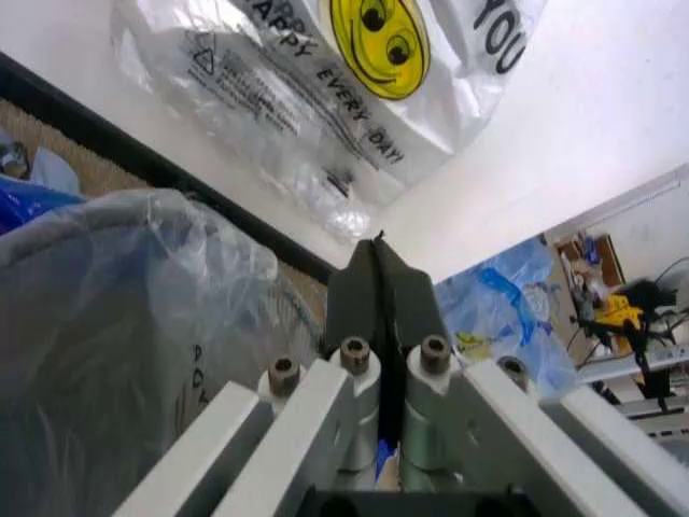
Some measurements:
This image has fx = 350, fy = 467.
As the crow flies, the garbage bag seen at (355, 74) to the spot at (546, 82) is 10.1 inches.
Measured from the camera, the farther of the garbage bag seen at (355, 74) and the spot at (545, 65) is the spot at (545, 65).
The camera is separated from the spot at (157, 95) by 12.3 inches.
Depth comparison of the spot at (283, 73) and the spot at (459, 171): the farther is the spot at (459, 171).
